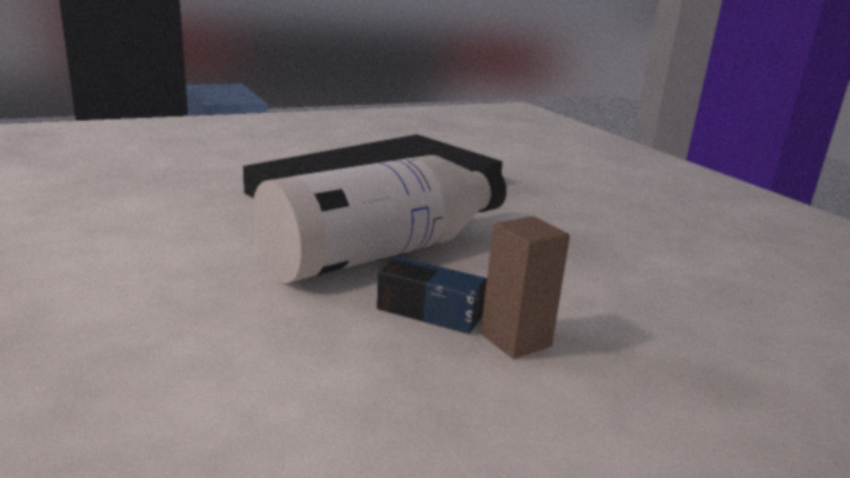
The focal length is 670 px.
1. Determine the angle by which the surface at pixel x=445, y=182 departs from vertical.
~43 deg
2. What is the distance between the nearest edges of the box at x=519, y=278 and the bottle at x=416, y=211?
~7.8cm
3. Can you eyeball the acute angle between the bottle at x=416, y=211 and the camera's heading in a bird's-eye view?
~50 deg
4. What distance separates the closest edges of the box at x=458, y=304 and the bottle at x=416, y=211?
~2.0cm
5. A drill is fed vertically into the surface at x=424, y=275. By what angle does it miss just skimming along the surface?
~89 deg
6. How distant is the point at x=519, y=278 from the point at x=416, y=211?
~10.3cm
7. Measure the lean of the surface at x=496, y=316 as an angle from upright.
~0 deg
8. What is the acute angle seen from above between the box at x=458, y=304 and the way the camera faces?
~69 deg
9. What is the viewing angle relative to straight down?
~67 deg
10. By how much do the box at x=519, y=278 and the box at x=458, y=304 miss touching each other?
~0.5cm
